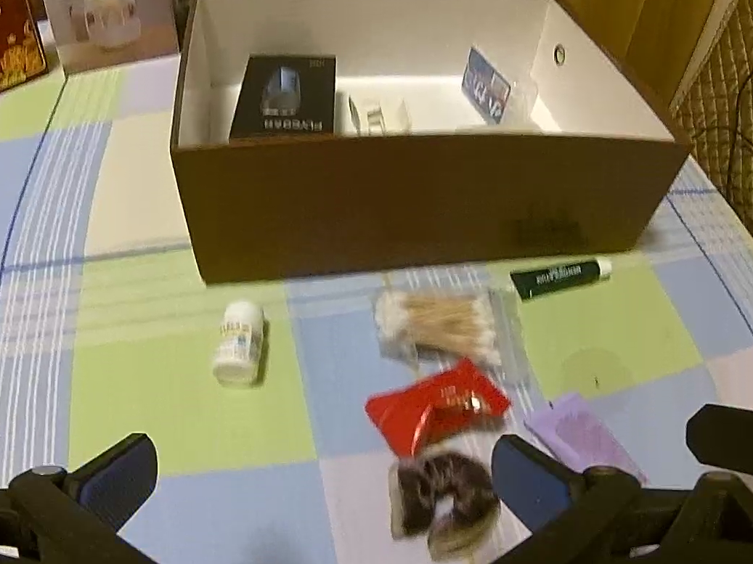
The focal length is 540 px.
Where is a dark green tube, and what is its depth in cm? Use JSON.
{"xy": [557, 278], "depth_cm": 36.7}
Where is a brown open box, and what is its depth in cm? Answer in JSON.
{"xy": [429, 195], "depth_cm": 31.8}
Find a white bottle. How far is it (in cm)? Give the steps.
Pixel: (239, 342)
Opposite edges: (233, 384), (245, 301)
Span in pixels = √((245 − 233)² + (384 − 301)²) = 84 px
Real span ≈ 5.2 cm
Depth = focal length × real span ÷ span in pixels = 540 × 5.2 ÷ 84 = 33.4 cm
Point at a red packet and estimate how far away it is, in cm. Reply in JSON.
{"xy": [437, 403], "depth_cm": 28.3}
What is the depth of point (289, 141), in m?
0.273
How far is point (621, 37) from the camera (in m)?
0.804
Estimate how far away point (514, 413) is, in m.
0.317
